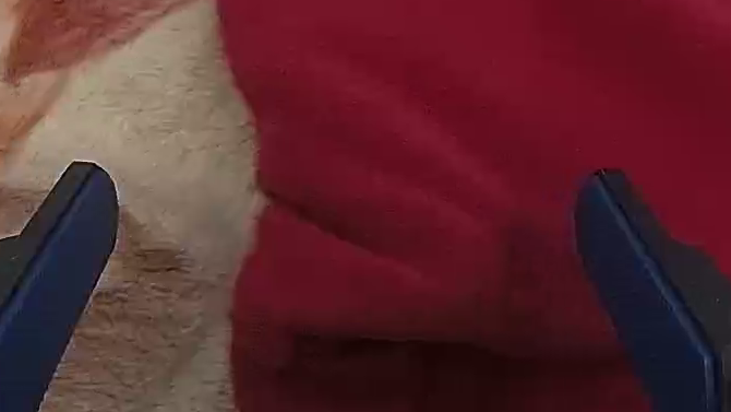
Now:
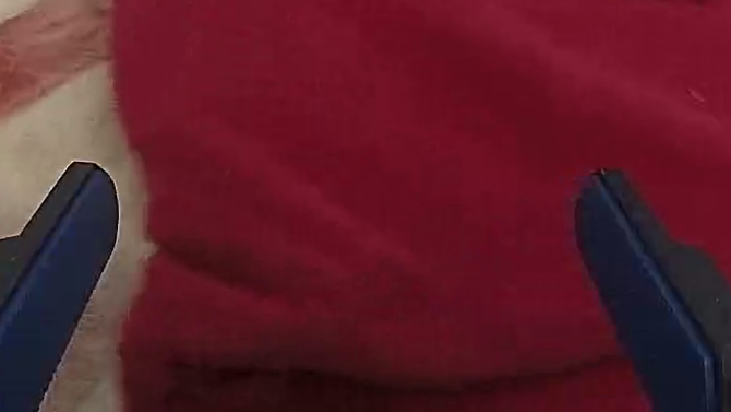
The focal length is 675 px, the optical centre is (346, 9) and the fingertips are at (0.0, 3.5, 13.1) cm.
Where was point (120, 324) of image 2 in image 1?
[226, 284]
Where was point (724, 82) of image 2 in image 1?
out of view
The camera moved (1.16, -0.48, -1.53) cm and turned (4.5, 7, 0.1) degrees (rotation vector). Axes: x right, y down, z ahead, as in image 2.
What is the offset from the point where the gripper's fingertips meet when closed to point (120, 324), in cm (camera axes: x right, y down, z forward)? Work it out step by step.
Same point in image 1: (226, 284)
Lens distortion: too large to triangulate
Estimated depth ≈ 14.3 cm
Right of the camera ≈ -5.4 cm
Down from the camera ≈ 7.5 cm
Offset = (right, down, depth) − fingertips = (-5.4, 7.5, 14.3) − (0.0, 3.5, 13.1) = (-5.4, 4.0, 1.2) cm
Would closing now pinch that exact spot? no
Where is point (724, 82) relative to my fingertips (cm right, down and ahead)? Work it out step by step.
Same point in image 1: out of view, so can't triangulate
Estimated depth ≈ 19.5 cm
Right of the camera ≈ 12.4 cm
Down from the camera ≈ 2.4 cm
Offset = (right, down, depth) − fingertips = (12.4, 2.4, 19.5) − (0.0, 3.5, 13.1) = (12.4, -1.1, 6.4) cm
Would closing now pinch that exact spot? no
